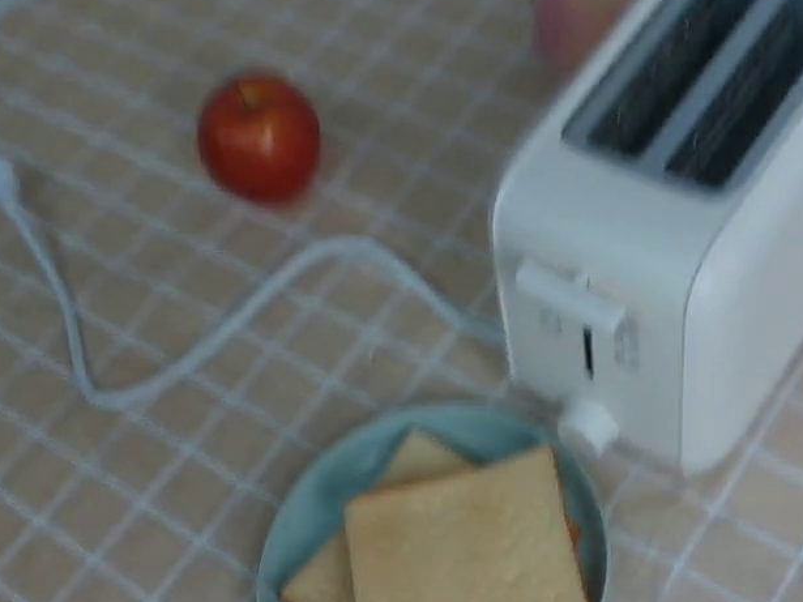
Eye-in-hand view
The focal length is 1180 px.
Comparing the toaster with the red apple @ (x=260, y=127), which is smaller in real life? The red apple.
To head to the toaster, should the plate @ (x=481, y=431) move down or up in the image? Up.
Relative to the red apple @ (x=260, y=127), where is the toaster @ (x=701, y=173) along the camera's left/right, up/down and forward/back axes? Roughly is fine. 236 mm to the right, 60 mm down, 212 mm back.
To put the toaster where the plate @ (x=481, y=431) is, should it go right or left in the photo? Left.
